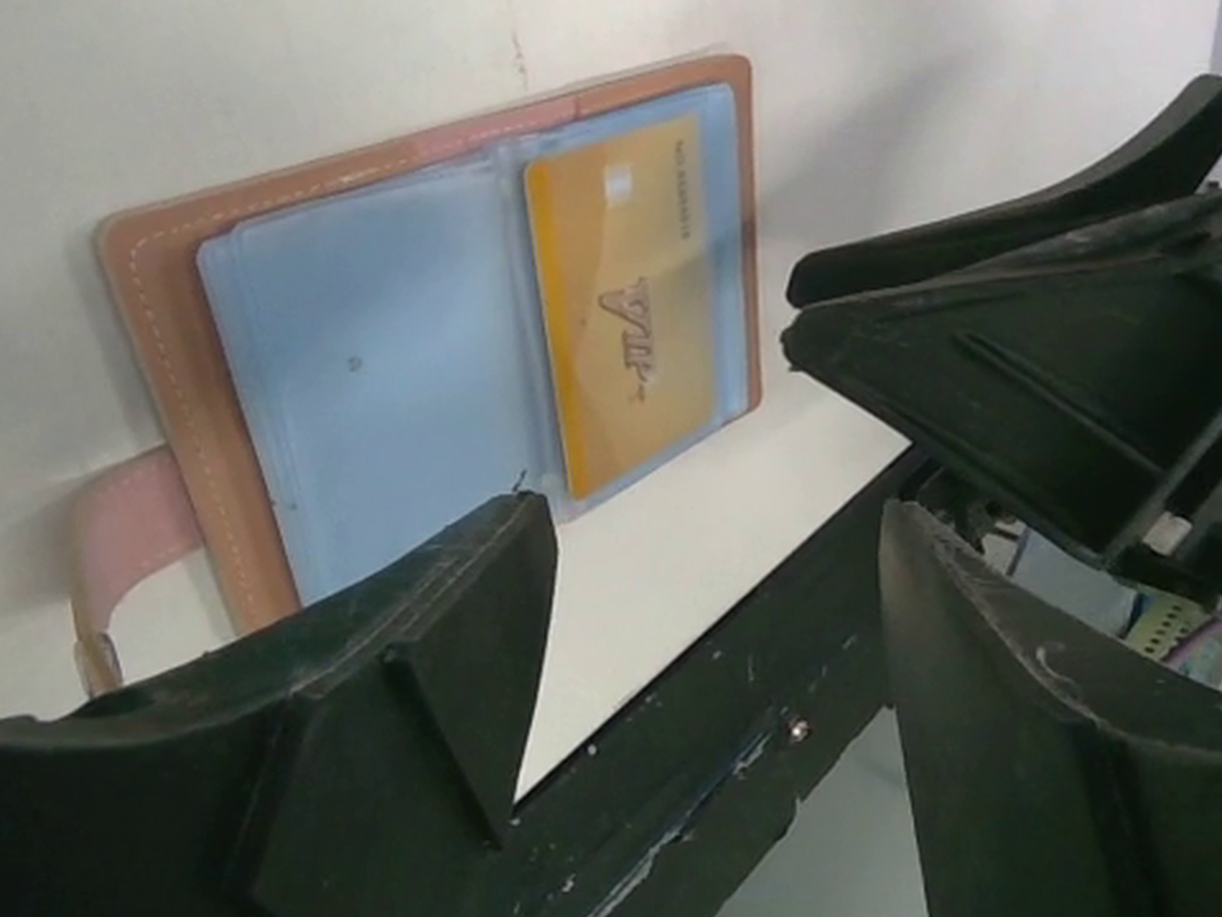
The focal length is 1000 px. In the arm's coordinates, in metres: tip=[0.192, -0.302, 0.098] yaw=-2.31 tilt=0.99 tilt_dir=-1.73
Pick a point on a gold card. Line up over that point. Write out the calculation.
Gold card: at (614, 207)
Spot straight below the gripper: (392, 377)
Offset right in the picture ≈ 0.063 m
Offset up in the picture ≈ 0.023 m
Picture right, in the arm's axes = (cos(yaw), sin(yaw)) = (cos(-2.31), sin(-2.31)) = (-0.674, -0.739)
Picture up, in the arm's axes = (-sin(yaw), cos(yaw)) = (0.739, -0.674)
Move = offset right × picture right + offset up × picture up = 0.063 × (-0.674, -0.739) + 0.023 × (0.739, -0.674) = (-0.025, -0.062) m
New position = tip + move = (0.192, -0.302) + (-0.025, -0.062) = (0.167, -0.364) m
Distance to move = √((-0.025)² + (-0.062)²) = 0.067 m
Lined up before the move (within 0.02 m)? 0.067 ≥ 0.02, so no
